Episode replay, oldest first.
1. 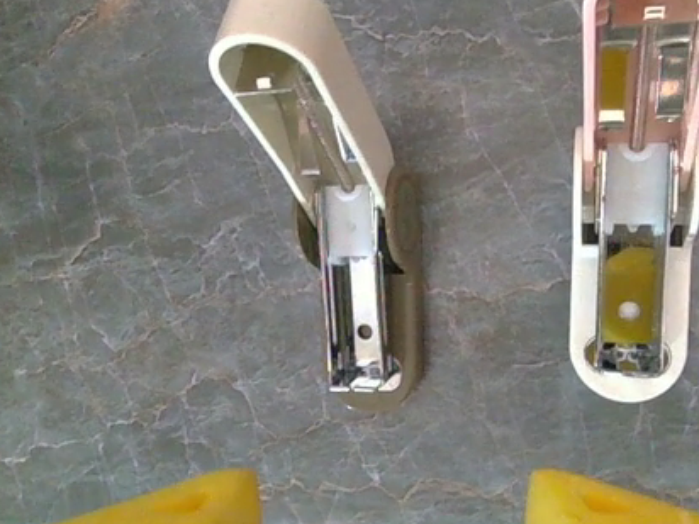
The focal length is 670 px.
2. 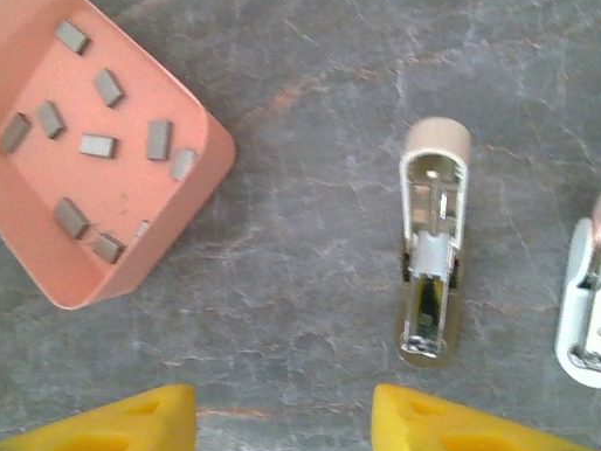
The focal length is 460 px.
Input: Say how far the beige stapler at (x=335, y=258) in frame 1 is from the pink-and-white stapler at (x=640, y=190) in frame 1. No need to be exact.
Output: 75 millimetres
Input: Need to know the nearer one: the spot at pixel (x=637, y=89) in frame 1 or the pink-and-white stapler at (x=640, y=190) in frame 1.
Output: the spot at pixel (x=637, y=89) in frame 1
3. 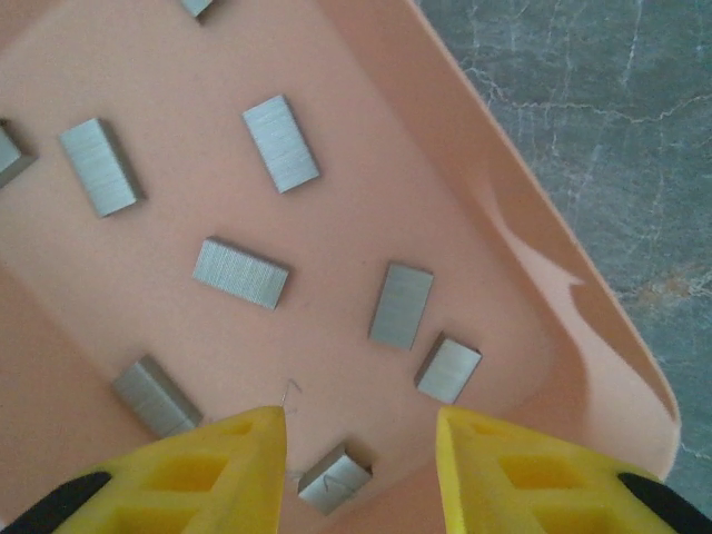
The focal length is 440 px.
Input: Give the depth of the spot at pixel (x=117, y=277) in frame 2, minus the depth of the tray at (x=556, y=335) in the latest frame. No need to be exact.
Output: 105 millimetres
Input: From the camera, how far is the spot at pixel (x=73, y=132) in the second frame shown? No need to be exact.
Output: 292 millimetres
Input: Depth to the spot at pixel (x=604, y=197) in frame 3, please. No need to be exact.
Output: 120 millimetres
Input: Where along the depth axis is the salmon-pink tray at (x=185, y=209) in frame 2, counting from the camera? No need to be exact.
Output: 237 millimetres
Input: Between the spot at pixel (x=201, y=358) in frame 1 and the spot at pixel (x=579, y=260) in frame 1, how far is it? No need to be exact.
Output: 118 millimetres
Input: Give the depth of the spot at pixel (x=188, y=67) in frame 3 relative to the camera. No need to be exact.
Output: 115 millimetres
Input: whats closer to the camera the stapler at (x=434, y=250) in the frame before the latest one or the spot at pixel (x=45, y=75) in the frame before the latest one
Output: the stapler at (x=434, y=250) in the frame before the latest one
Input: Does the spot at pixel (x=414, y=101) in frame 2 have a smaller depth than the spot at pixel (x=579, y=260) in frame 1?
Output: no
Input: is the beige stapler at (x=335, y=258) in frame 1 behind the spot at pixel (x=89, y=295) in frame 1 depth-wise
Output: no
